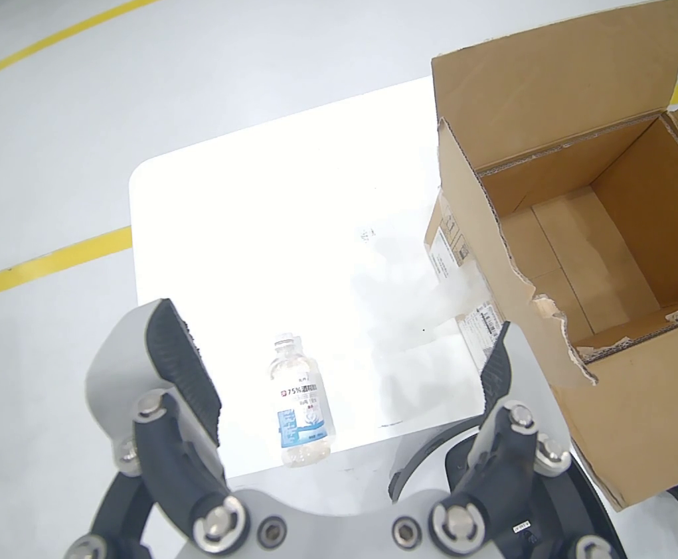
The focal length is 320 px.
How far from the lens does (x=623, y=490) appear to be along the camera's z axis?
0.22 meters

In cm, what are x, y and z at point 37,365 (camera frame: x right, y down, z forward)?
(-52.4, 14.6, 51.5)

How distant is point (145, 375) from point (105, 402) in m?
0.01

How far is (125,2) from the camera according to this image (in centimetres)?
78.4

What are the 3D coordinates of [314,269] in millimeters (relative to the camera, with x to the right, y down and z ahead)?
(-37, -14, 481)

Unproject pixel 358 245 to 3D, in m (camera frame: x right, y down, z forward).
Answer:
(0.030, -0.050, 0.484)

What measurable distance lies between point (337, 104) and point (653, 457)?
60.0 centimetres

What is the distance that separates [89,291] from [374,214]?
503 mm

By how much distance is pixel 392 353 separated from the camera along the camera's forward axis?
44.0 cm

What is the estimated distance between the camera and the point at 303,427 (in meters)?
0.40

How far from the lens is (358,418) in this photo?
1.384ft

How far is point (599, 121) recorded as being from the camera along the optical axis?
0.35 metres

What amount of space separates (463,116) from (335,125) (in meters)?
0.27

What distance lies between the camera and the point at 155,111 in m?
0.64

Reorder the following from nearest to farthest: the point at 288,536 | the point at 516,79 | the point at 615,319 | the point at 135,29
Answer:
the point at 288,536 → the point at 516,79 → the point at 615,319 → the point at 135,29

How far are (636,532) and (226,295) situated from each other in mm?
771

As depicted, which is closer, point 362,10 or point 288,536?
point 288,536

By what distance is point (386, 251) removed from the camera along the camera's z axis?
18.79 inches

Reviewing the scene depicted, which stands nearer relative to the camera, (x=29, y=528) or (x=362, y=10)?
(x=29, y=528)

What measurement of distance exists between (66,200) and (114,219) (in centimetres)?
13.1

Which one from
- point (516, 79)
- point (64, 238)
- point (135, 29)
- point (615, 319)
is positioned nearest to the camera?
point (516, 79)

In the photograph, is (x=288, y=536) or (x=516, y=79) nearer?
(x=288, y=536)

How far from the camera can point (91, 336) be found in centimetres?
51.4
